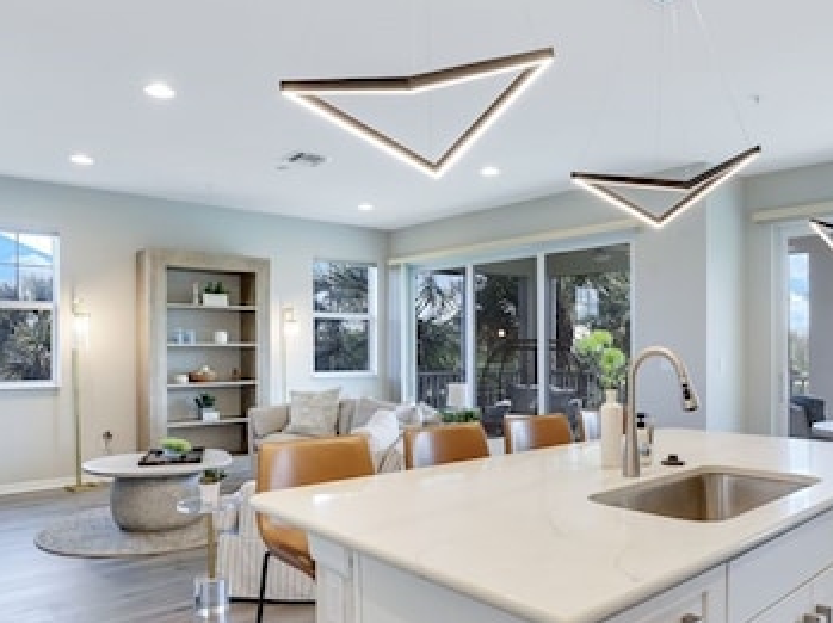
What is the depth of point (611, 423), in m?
2.422
